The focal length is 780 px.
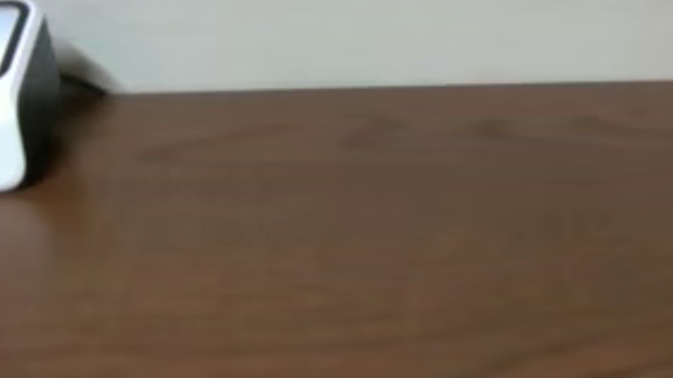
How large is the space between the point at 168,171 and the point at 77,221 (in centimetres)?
6.8

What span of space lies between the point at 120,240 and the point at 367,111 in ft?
0.67

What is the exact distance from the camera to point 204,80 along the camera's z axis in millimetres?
607

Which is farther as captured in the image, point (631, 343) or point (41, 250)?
point (41, 250)

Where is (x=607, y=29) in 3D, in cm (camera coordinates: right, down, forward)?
(20.5, -12.0, 56.7)

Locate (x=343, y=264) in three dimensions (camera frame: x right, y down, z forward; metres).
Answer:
(0.005, 0.039, 0.407)

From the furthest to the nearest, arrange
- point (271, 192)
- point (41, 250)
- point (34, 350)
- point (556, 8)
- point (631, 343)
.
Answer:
point (556, 8) → point (271, 192) → point (41, 250) → point (34, 350) → point (631, 343)

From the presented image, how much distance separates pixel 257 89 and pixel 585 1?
0.840 ft

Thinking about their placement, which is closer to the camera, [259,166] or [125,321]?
[125,321]

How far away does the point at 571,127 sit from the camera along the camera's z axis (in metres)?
0.53

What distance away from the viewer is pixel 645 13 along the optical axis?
0.56m

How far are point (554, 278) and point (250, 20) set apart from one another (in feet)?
1.02

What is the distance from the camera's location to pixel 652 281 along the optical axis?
1.229ft

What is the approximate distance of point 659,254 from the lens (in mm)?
394

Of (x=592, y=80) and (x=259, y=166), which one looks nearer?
(x=259, y=166)

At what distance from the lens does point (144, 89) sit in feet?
2.02

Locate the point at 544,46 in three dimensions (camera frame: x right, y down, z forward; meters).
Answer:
(0.159, -0.108, 0.576)

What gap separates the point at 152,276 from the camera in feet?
1.35

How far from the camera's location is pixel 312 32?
1.912 feet

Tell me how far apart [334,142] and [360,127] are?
2.7 centimetres

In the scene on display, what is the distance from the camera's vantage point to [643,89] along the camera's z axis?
57.5 centimetres

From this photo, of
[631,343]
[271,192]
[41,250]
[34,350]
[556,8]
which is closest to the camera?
[631,343]

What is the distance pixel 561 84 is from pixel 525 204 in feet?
0.60
